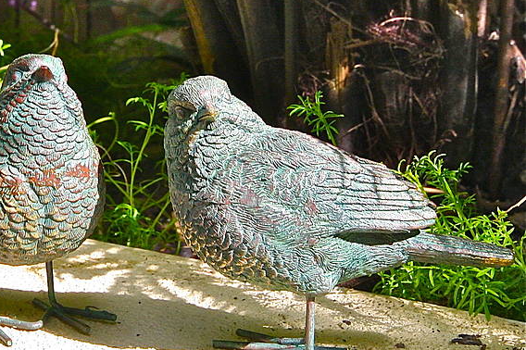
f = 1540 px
**Which has the larger distance to the camera, the bird sculpture near x=292, y=218 or the spot at x=167, y=307?**
the spot at x=167, y=307

**From the camera, how far is the reddish bird sculpture near x=24, y=184?**
81 cm

**how far away is the spot at x=211, y=162 from the camera in this shot**
80 cm

**Give the depth of the spot at x=224, y=198 relative to the camera.**
79 cm

**If you measured straight from the reddish bird sculpture near x=24, y=184 to the bird sculpture near x=292, y=218 with a ruler, what would you get?**
14 cm

**I want to know how far the spot at x=267, y=142 is from the camera.**
81 cm

